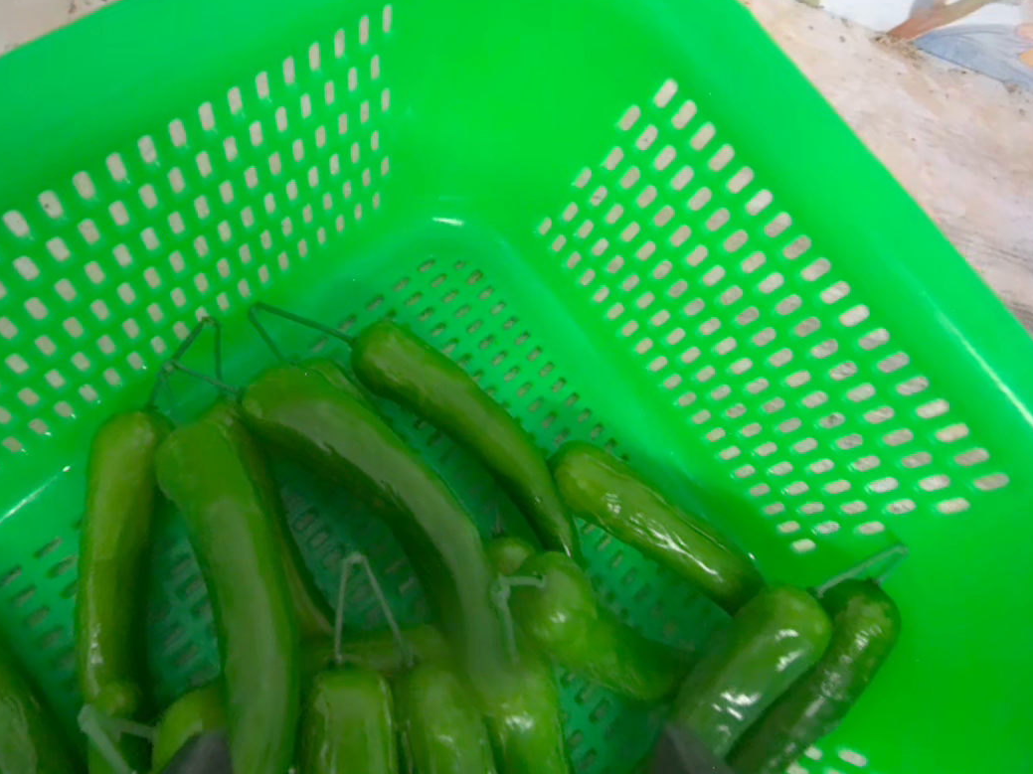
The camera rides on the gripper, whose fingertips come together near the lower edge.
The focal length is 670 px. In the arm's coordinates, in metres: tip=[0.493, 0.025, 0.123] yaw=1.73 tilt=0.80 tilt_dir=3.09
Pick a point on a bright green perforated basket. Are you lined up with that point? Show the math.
Bright green perforated basket: at (535, 18)
Where the gripper would land, going straight down: (406, 730)
Error right in the image ~ 0.028 m
Error up in the image ~ 0.156 m
Image right, in the arm's axes = (cos(yaw), sin(yaw)) = (cos(1.73), sin(1.73)) = (-0.159, 0.987)
Image up, in the arm's axes = (-sin(yaw), cos(yaw)) = (-0.987, -0.159)
Move = error right * image right + error up * image up = 0.028 * (-0.159, 0.987) + 0.156 * (-0.987, -0.159) = (-0.158, 0.003) m
Target = tip + move = (0.493, 0.025) + (-0.158, 0.003) = (0.335, 0.028) m
Distance to move = sqrt((-0.158)**2 + 0.003**2) = 0.158 m
Lined up (within 0.02 m)? 0.158 >= 0.02, so no
